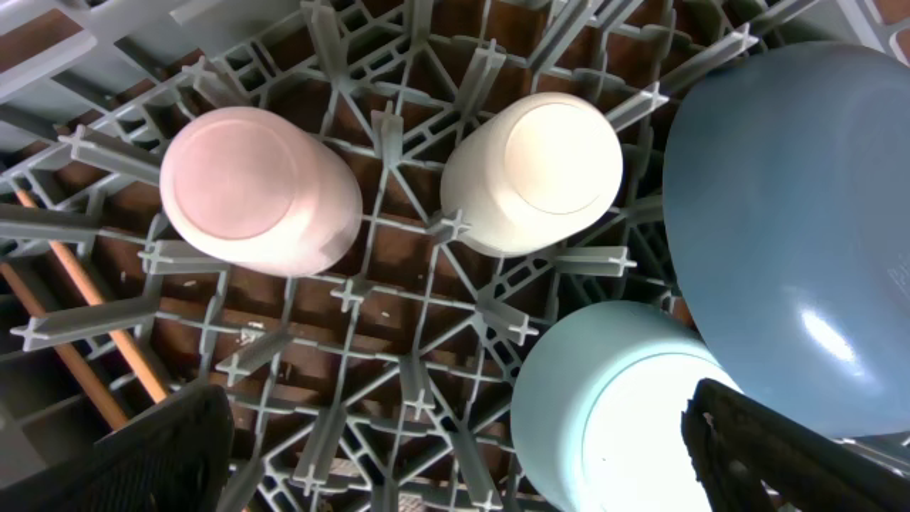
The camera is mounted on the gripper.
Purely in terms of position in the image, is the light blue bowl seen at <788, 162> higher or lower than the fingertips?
higher

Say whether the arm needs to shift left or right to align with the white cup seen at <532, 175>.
right

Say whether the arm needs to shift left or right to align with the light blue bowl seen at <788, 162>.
right

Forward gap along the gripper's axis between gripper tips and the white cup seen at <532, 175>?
0.101 m

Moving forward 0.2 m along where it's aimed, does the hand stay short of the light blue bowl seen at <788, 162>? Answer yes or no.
no

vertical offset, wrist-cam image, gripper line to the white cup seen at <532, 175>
up 0.025 m

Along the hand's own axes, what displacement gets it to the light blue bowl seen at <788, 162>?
right 0.136 m, up 0.028 m, forward 0.113 m

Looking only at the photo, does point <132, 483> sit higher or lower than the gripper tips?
lower

